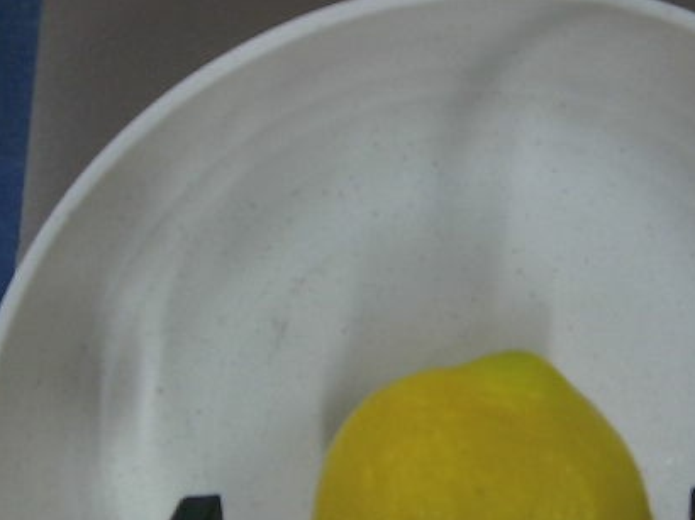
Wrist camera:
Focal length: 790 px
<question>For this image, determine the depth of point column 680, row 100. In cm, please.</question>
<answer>14.9</answer>
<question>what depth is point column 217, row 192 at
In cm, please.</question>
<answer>15.9</answer>
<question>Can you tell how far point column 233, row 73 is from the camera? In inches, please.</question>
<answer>5.3</answer>
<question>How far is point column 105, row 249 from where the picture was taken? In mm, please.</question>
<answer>154</answer>
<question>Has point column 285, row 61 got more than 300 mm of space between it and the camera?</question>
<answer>Nope</answer>
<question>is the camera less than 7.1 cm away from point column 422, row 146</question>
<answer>Nope</answer>
